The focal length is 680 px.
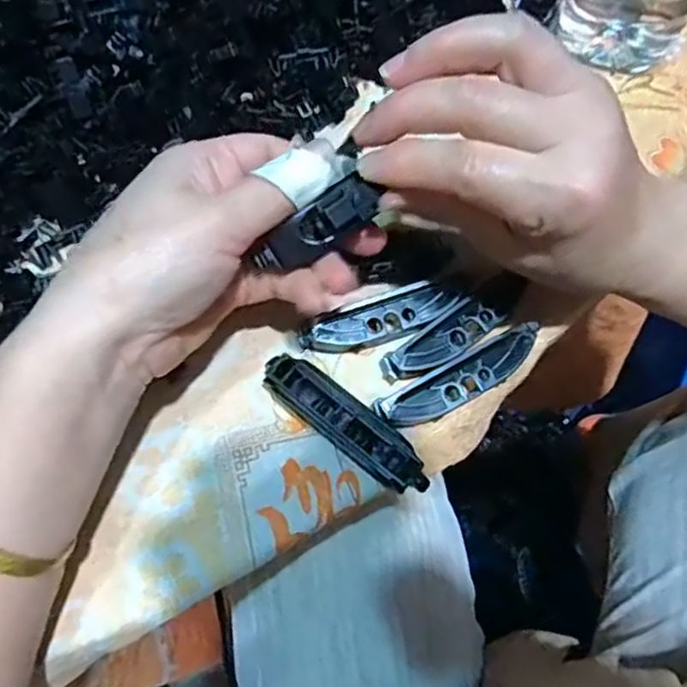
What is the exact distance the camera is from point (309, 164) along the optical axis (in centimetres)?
24.3

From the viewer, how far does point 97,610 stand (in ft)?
0.902

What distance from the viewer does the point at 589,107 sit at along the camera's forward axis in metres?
0.219

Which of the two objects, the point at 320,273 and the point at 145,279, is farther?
the point at 320,273

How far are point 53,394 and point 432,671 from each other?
0.818 ft

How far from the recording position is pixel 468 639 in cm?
39.0

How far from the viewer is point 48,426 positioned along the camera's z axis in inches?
8.48

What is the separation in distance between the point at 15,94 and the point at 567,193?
0.248 metres

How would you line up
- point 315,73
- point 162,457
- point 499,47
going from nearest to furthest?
point 499,47 → point 162,457 → point 315,73

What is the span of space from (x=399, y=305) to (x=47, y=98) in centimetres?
18.9

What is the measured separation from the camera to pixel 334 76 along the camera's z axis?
34.0cm

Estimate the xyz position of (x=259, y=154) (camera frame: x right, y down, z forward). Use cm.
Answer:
(-3.2, -7.3, 26.1)

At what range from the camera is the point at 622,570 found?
0.415 meters

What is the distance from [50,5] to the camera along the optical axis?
322 millimetres

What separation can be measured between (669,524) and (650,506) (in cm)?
1.7

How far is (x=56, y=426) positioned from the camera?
21.7 centimetres

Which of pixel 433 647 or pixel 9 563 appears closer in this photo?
pixel 9 563

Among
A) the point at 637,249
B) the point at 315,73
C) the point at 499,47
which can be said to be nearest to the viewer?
the point at 499,47

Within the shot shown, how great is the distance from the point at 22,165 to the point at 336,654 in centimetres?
27.5

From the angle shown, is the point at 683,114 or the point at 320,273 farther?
the point at 683,114

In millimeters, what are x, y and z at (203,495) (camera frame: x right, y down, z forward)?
(-58, 63, 284)

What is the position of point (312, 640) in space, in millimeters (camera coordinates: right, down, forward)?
(-15, 145, 333)

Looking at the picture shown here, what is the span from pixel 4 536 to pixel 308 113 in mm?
231
